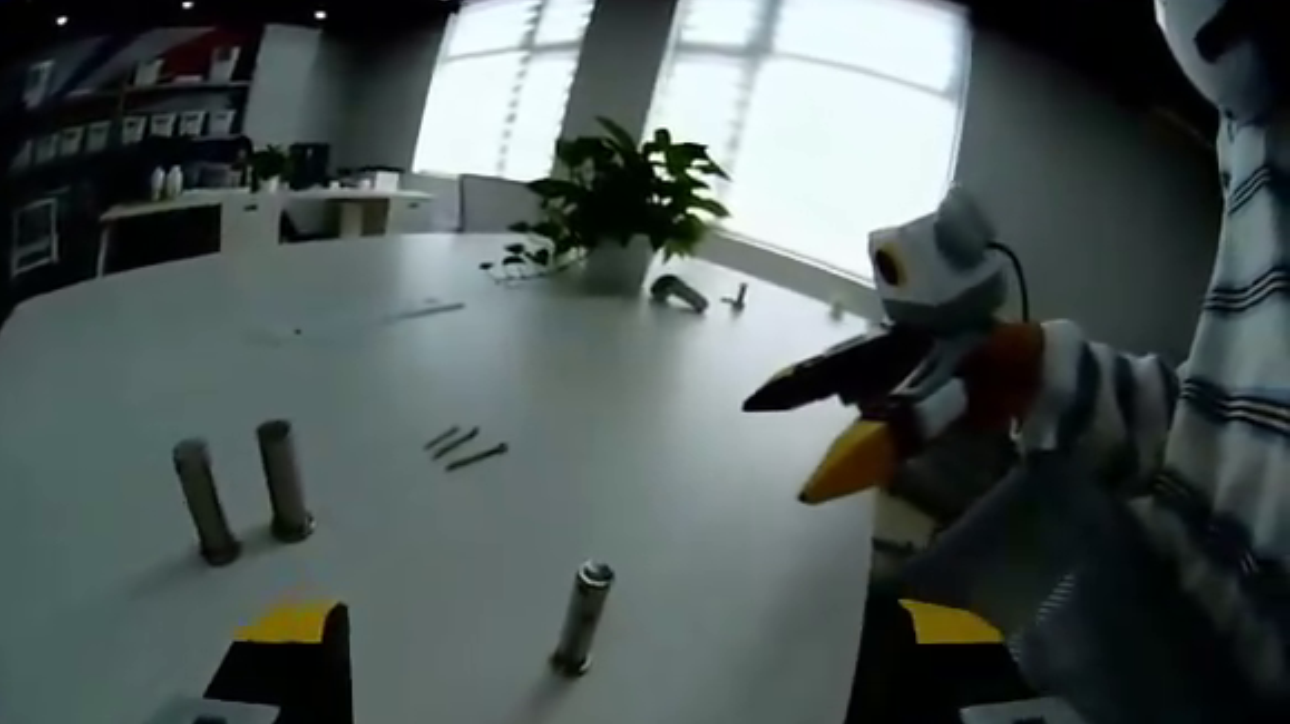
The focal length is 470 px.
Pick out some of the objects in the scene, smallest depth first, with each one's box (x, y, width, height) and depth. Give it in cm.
1. metal cylinder: [550, 561, 65, 116]; 16.3 cm
2. metal cylinder: [256, 419, 58, 125]; 20.4 cm
3. green potted plant: [501, 118, 228, 176]; 87.8 cm
4. white container: [582, 236, 73, 60]; 93.0 cm
5. white desk: [98, 187, 334, 89]; 198.5 cm
6. green potted plant: [250, 145, 40, 47]; 221.8 cm

